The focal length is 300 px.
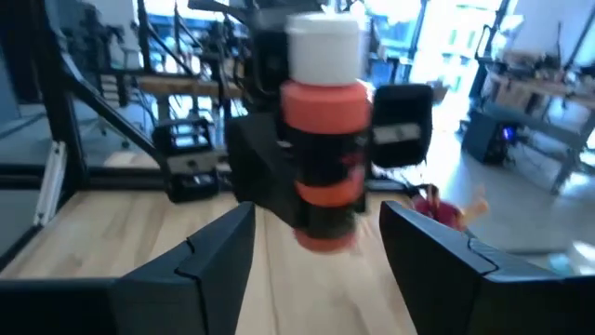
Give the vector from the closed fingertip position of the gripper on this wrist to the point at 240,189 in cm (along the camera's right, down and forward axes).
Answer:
(-4.5, -0.3, 8.0)

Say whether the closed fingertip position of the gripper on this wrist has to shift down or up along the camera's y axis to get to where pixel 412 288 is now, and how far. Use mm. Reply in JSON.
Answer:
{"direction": "down", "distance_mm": 17}

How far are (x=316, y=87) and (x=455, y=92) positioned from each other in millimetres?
4866

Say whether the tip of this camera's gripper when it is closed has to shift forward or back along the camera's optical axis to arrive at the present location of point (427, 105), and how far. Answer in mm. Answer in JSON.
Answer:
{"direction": "forward", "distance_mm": 95}

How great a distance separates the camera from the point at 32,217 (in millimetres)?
523

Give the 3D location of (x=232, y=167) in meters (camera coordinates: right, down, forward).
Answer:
(-0.038, 0.001, 0.185)

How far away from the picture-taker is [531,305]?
0.160 ft

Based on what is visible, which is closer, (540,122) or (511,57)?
(540,122)

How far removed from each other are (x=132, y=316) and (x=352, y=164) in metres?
0.093

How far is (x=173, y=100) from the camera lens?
1562mm

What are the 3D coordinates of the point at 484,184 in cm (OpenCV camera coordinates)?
(176.4, 18.4, 280.4)

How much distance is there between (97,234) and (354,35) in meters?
0.560

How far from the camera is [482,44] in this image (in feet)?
12.754

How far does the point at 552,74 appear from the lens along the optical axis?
118.72 inches

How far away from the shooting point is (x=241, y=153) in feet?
0.577

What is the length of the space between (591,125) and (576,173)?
576 millimetres

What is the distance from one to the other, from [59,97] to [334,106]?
60.4 cm

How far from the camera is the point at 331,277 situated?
0.475m

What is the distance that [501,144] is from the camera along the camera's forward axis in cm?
310.5

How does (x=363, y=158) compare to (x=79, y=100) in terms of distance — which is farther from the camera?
(x=79, y=100)

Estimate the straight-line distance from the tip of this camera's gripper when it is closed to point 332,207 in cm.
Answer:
1.8

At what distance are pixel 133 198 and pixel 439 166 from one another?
302.2 cm

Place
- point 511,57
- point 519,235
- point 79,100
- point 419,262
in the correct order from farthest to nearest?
point 511,57, point 519,235, point 79,100, point 419,262

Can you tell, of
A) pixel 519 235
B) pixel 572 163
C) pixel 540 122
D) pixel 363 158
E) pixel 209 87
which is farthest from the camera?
pixel 540 122

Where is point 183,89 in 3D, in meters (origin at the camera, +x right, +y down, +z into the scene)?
(-0.565, -0.379, 1.526)

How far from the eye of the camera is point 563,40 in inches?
126.41
